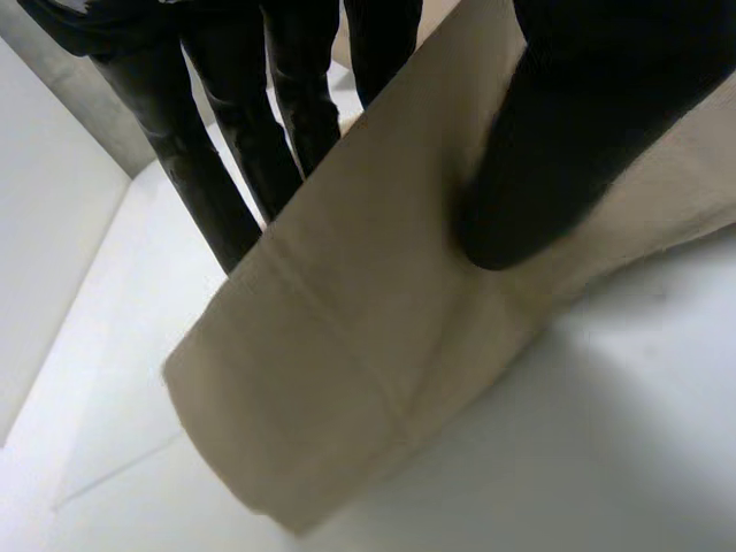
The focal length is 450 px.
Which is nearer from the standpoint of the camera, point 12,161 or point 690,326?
point 690,326

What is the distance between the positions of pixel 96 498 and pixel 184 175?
20.5cm

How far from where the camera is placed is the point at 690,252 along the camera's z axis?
0.220 m

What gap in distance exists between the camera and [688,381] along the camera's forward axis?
0.186 meters

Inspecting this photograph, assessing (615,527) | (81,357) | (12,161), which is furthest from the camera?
(12,161)

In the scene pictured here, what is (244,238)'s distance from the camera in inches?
5.05

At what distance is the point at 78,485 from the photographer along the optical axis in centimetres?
24.3

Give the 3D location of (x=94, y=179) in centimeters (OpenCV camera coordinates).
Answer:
(-32.4, -11.8, 52.9)

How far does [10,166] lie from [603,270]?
19.57 inches

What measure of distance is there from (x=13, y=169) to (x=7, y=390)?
0.228m

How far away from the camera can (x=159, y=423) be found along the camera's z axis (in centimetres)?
25.3

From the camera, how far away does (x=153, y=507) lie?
0.727 feet

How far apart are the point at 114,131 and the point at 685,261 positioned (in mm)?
651

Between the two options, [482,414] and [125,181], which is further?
[125,181]

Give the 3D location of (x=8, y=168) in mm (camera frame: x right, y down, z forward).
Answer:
(-331, -102, 411)

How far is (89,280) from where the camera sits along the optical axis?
410 millimetres

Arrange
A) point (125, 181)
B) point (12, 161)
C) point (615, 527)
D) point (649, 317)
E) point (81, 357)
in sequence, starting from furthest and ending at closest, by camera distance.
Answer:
point (125, 181) > point (12, 161) > point (81, 357) > point (649, 317) > point (615, 527)

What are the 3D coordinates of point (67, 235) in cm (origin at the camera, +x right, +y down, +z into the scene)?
(-29.3, -4.3, 43.5)

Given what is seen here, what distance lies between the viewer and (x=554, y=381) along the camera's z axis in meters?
0.202

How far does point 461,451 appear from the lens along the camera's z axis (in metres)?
0.196

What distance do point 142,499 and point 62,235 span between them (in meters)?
0.313

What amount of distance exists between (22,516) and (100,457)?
0.046m

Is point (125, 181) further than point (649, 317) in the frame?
Yes
